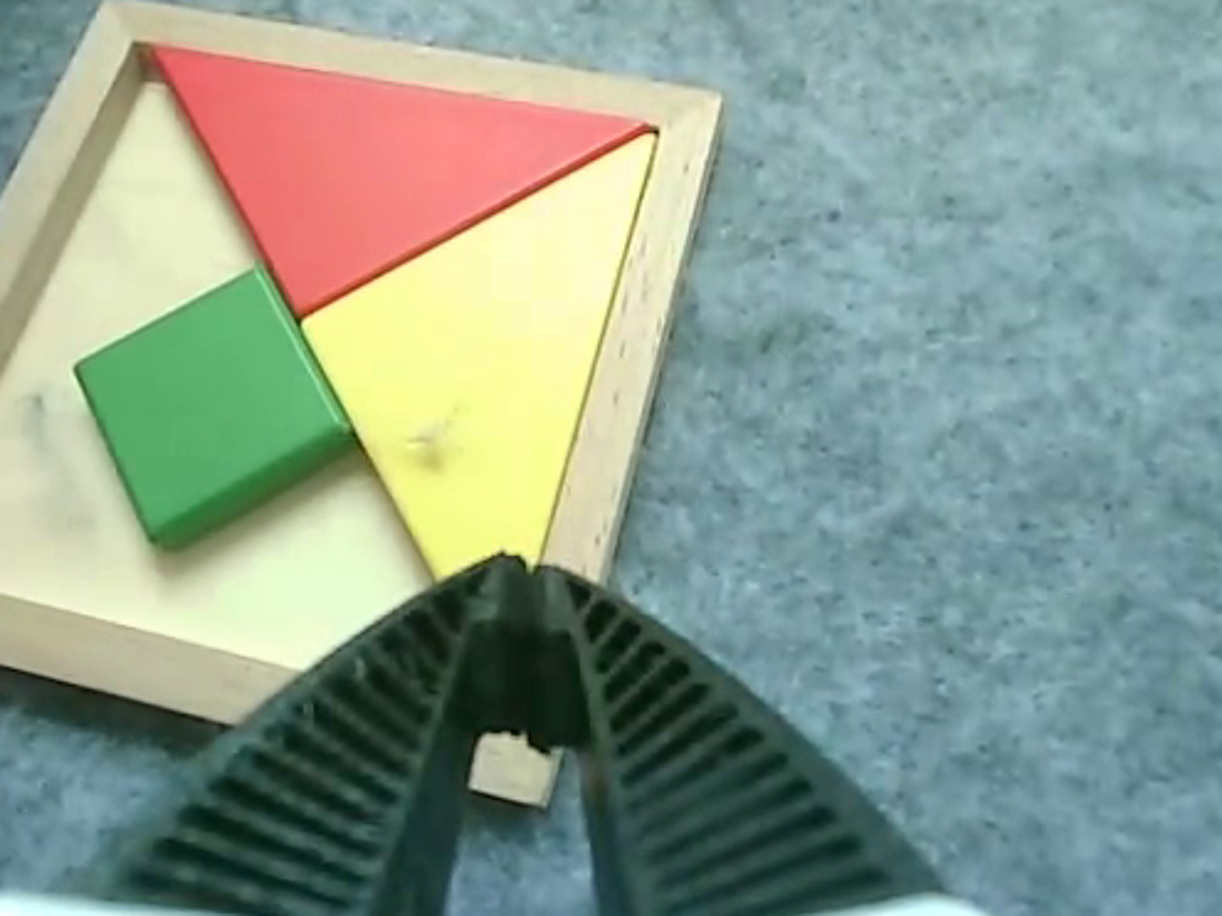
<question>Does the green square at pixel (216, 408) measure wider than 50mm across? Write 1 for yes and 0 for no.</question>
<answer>0</answer>
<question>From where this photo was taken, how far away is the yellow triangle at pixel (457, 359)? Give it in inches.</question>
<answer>6.9in</answer>
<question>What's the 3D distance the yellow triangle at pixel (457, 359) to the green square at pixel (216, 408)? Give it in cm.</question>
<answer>3.8cm</answer>
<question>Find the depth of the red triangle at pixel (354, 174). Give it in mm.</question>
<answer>192mm</answer>
